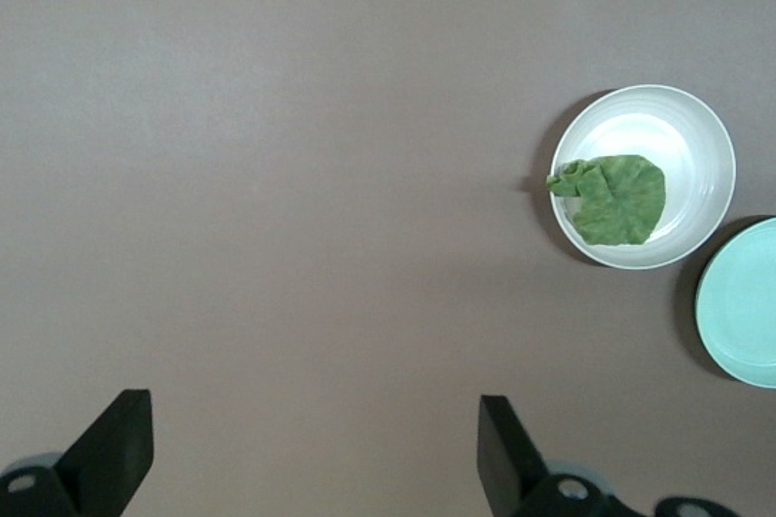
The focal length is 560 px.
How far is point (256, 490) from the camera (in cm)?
66.9
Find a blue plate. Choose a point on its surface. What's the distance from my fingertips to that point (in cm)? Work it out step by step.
Where the fingertips would meet: pixel (316, 422), depth ≈ 16.4 cm
Blue plate: pixel (752, 284), depth ≈ 62.3 cm
Forward = object depth - fingertip depth = 62.3 - 16.4 = 45.9 cm
Right of the fingertips ≈ 46.5 cm
Down from the fingertips ≈ 1.9 cm
Total distance = √(forward² + right² + down²) = √(45.9² + 46.5² + 1.9²) = 65.4 cm
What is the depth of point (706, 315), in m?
0.624
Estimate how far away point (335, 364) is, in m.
0.646
